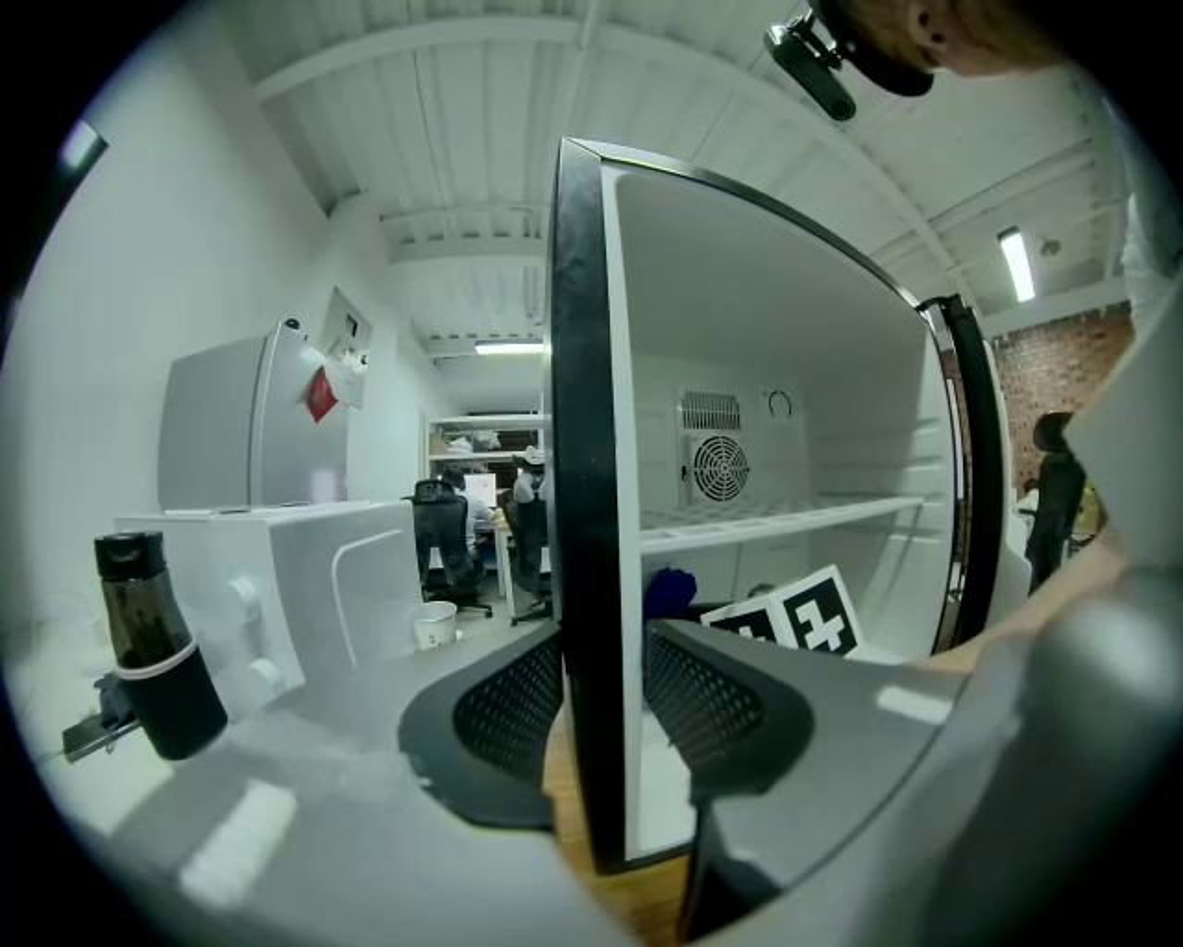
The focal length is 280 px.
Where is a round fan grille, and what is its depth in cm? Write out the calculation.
Position in the image: (721, 465)
Endpoints: (720, 437), (720, 500)
Span in the image = 500 − 437 = 63 px
Actual span ≈ 7.8 cm
Distance from the camera = focal length × actual span ÷ span in the image = 280 × 7.8 ÷ 63 = 34.7 cm
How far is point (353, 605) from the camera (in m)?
0.23
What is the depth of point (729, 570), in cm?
34.3
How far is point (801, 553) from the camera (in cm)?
36.8
